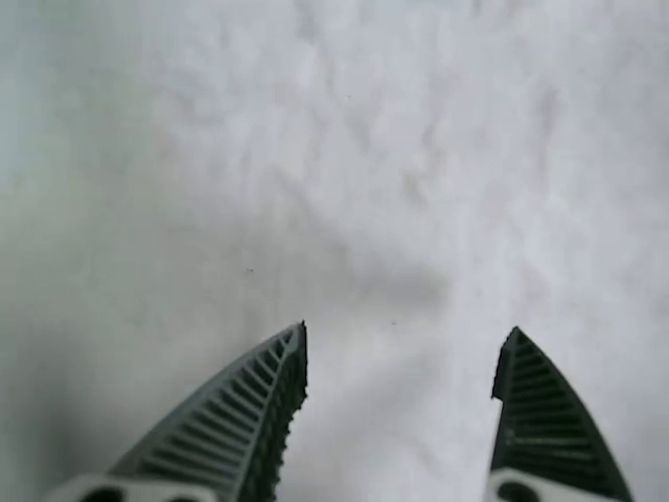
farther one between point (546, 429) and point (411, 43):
point (411, 43)
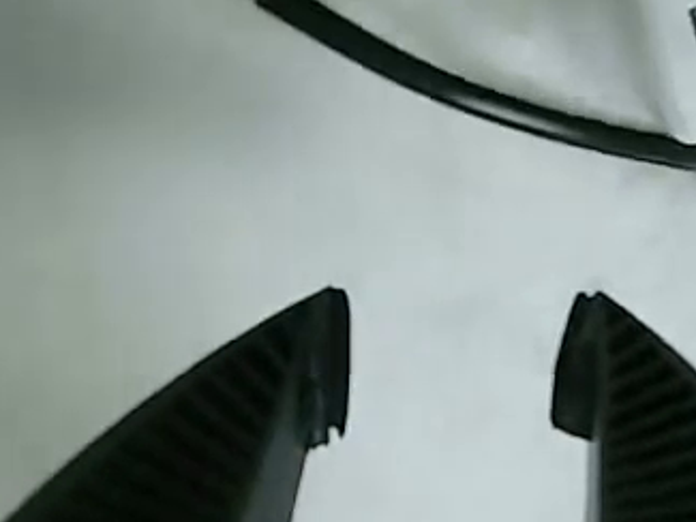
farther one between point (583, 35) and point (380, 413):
point (380, 413)
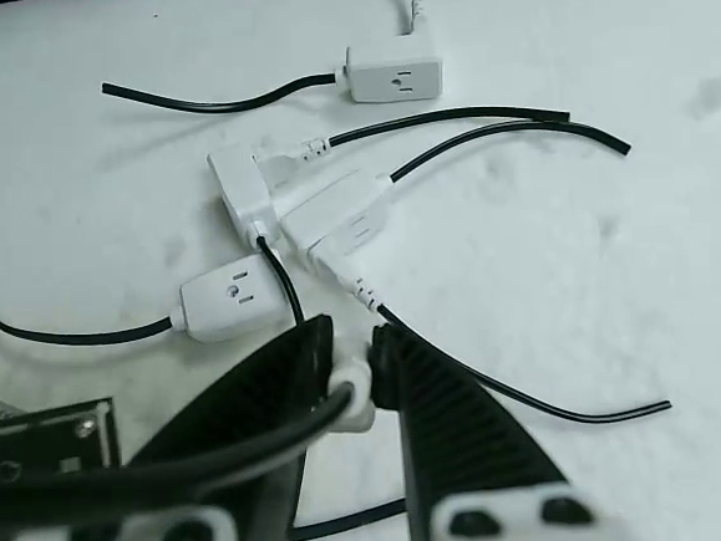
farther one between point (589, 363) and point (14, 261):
point (14, 261)
